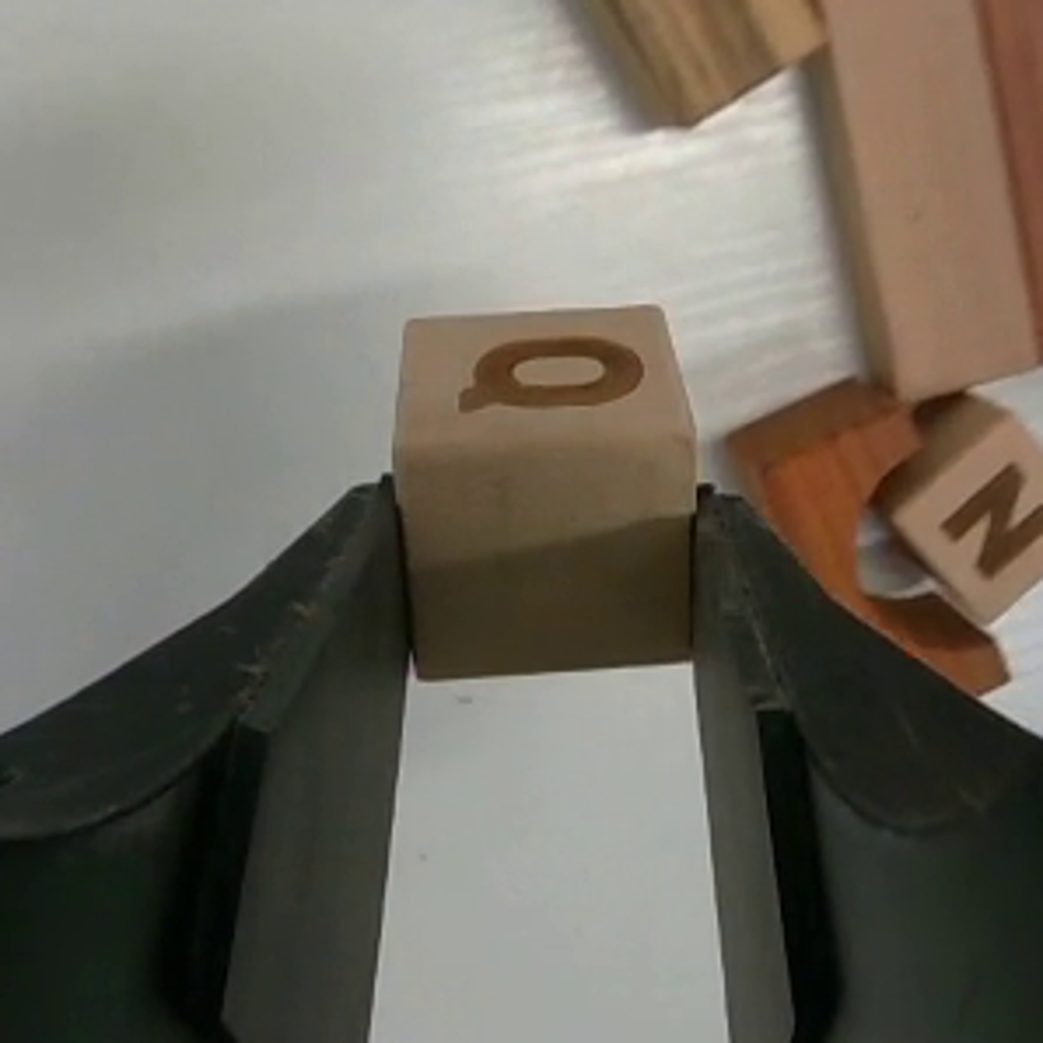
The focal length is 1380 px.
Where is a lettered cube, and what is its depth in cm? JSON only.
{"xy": [544, 428], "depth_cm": 13.5}
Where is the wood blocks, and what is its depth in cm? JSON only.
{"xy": [985, 141], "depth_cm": 25.8}
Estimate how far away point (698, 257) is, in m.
0.268
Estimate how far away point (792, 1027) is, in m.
0.069
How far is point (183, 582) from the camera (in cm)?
26.3
